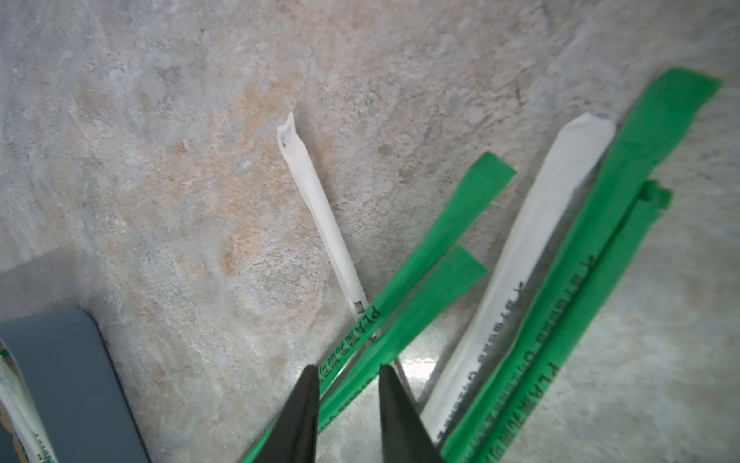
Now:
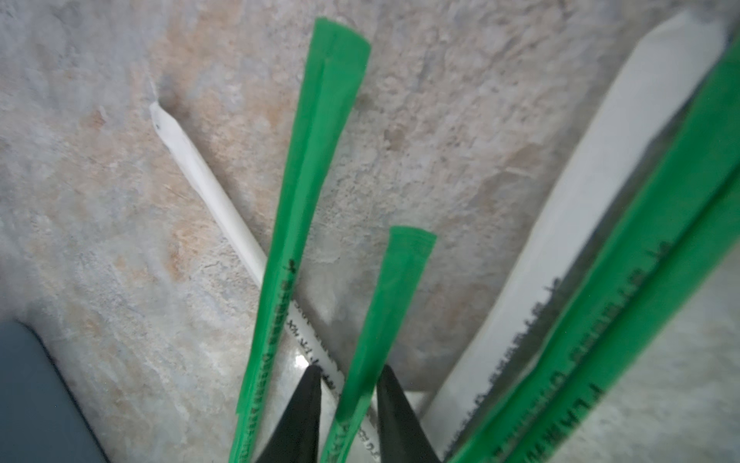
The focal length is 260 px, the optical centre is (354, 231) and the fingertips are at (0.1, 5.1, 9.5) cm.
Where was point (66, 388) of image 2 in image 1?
[114, 369]
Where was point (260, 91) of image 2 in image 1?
[310, 137]
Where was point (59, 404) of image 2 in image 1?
[107, 382]
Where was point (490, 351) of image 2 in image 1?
[480, 337]
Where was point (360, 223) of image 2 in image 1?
[379, 234]
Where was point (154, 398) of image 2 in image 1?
[194, 378]
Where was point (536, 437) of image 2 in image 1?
[514, 407]
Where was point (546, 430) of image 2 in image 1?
[520, 400]
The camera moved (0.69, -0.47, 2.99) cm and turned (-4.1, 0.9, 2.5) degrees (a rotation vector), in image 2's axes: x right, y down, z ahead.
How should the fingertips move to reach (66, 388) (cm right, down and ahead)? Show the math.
In image 1: (114, 369)
Lens distortion: small
Corrected for the turn = (114, 369) rotated by (4.1, -0.9, -2.5) degrees = (121, 358)
Shift in x = 121 - 66 = 55 px
Pixels from centre = 121 - 354 = -233 px
Depth = (focal length × move right - pixels from centre × move ahead) / shift = (260 × 0.69 - (-233) × 2.99) / 55 = (179.4 - (-696.67)) / 55 = 876.07 / 55 = 15.9 cm
Right of the camera ≈ -17.7 cm
Down from the camera ≈ 9.0 cm
Offset = (right, down, depth) - fingertips = (-17.7, 9.0, 15.9) - (0.1, 5.1, 9.5) = (-17.8, 3.9, 6.4) cm
Between the fingers? no
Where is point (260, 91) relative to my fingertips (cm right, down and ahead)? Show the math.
In image 1: (310, 137)
Lens distortion: small
Corrected for the turn = (310, 137) rotated by (4.1, -0.9, -2.5) degrees = (300, 117)
Shift in x = 300 - 260 = 40 px
Pixels from centre = 300 - 354 = -54 px
Depth = (focal length × move right - pixels from centre × move ahead) / shift = (260 × 0.69 - (-54) × 2.99) / 40 = (179.4 - (-161.46)) / 40 = 340.86 / 40 = 8.5 cm
Right of the camera ≈ -3.1 cm
Down from the camera ≈ -4.3 cm
Offset = (right, down, depth) - fingertips = (-3.1, -4.3, 8.5) - (0.1, 5.1, 9.5) = (-3.2, -9.4, -1.0) cm
Between the fingers? no
